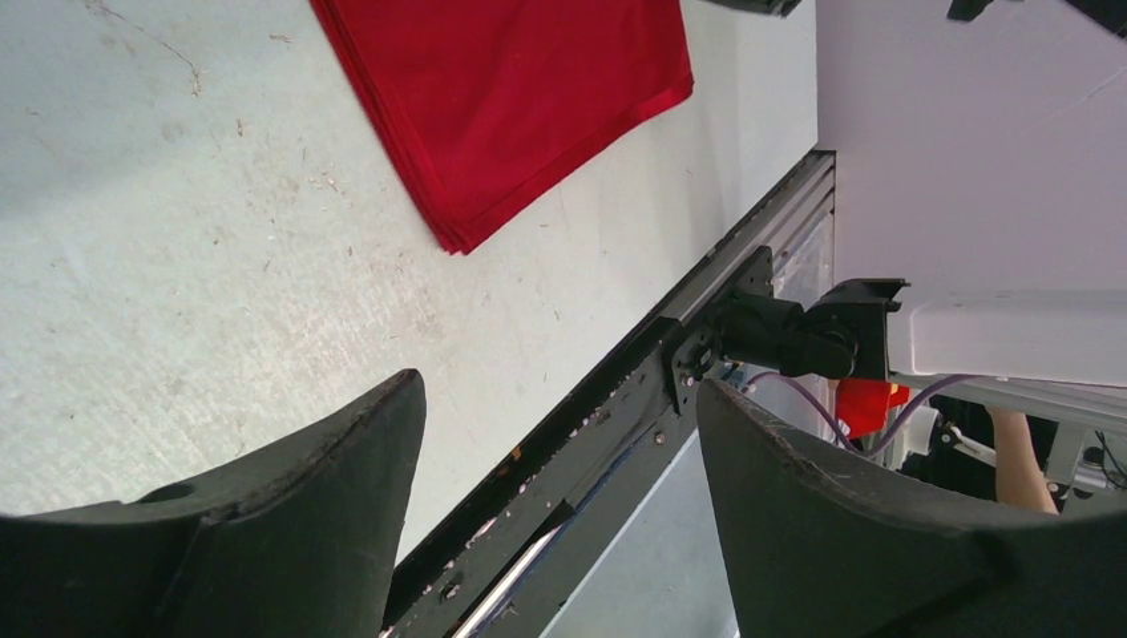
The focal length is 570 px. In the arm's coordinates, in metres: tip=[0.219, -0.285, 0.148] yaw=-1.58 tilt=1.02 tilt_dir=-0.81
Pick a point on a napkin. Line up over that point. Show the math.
Napkin: pixel (520, 93)
Going straight down, the gripper lands at: (307, 311)
Gap right in the picture ≈ 0.123 m
Gap up in the picture ≈ 0.097 m
Picture right, in the arm's axes = (cos(yaw), sin(yaw)) = (cos(-1.58), sin(-1.58)) = (-0.009, -1.000)
Picture up, in the arm's axes = (-sin(yaw), cos(yaw)) = (1.000, -0.009)
Move = gap right × picture right + gap up × picture up = 0.123 × (-0.009, -1.000) + 0.097 × (1.000, -0.009) = (0.096, -0.124) m
New position = tip + move = (0.219, -0.285) + (0.096, -0.124) = (0.315, -0.409) m
Distance to move = √(0.096² + (-0.124)²) = 0.157 m
Lined up to begin with (within 0.02 m)? 0.157 ≥ 0.02, so no
